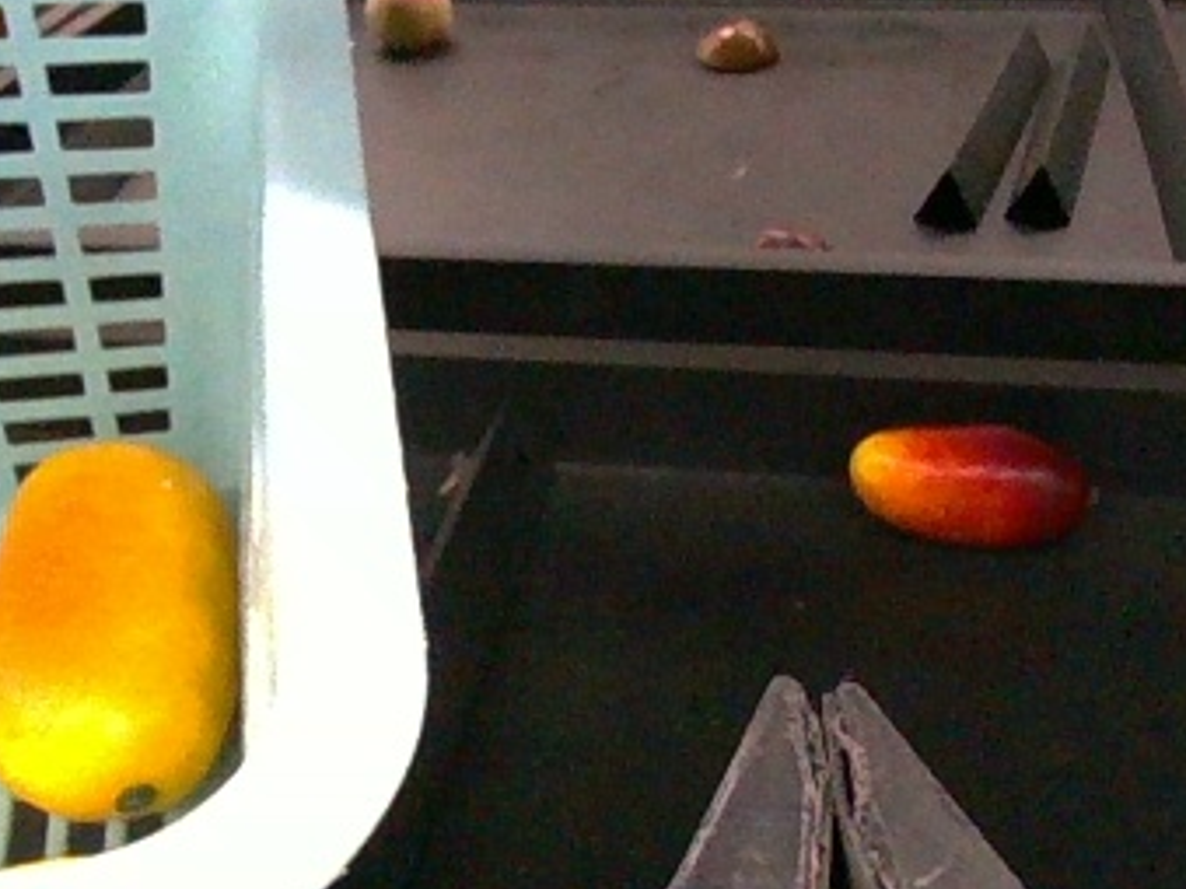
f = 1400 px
- From this photo, how wide is the mango near (984, 488)?
- 0.064 m
- From the image, estimate how long the mango near (984, 488) really is.
- 0.122 m
